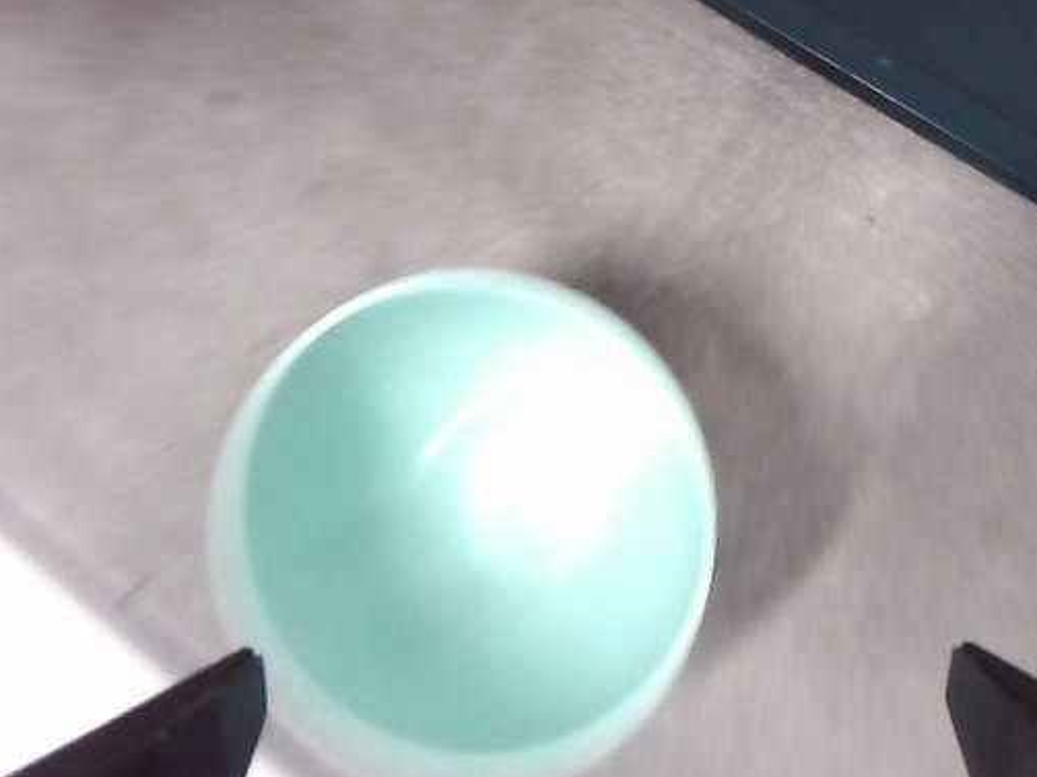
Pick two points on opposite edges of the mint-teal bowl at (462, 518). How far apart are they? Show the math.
Real size: about 11.9 cm
Edge pixels: (330, 316), (610, 748)
Size in the image = sqrt((610 - 330)^2 + (748 - 316)^2) = 515 px
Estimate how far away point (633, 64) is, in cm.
25.9
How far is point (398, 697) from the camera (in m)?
0.225
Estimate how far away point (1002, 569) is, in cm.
23.9
